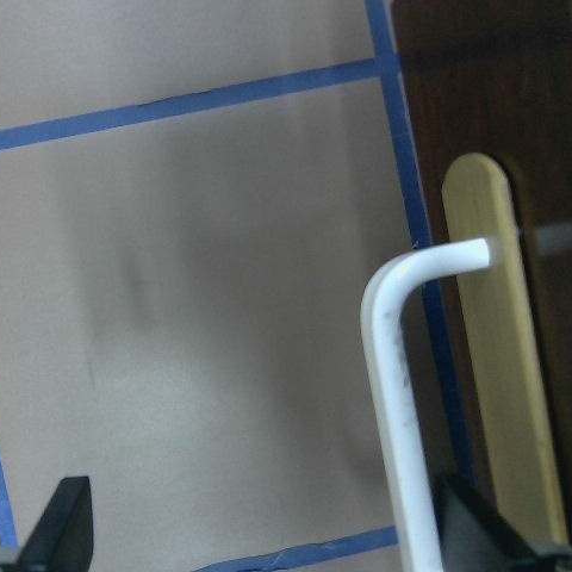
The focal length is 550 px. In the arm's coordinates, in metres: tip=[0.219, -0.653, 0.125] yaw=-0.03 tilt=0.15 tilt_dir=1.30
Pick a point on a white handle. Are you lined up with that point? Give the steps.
White handle: at (386, 292)
Where the gripper would land: (231, 406)
Error right in the image ≈ 0.043 m
Error up in the image ≈ 0.055 m
Image right, in the arm's axes = (cos(yaw), sin(yaw)) = (cos(-0.03), sin(-0.03)) = (1.000, -0.030)
Image up, in the arm's axes = (-sin(yaw), cos(yaw)) = (0.030, 1.000)
Move = error right × image right + error up × image up = 0.043 × (1.000, -0.030) + 0.055 × (0.030, 1.000) = (0.045, 0.054) m
Target = tip + move = (0.219, -0.653) + (0.045, 0.054) = (0.264, -0.599) m
Length of the move = √(0.045² + 0.054²) = 0.070 m
Lined up (within 0.02 m)? 0.070 ≥ 0.02, so no
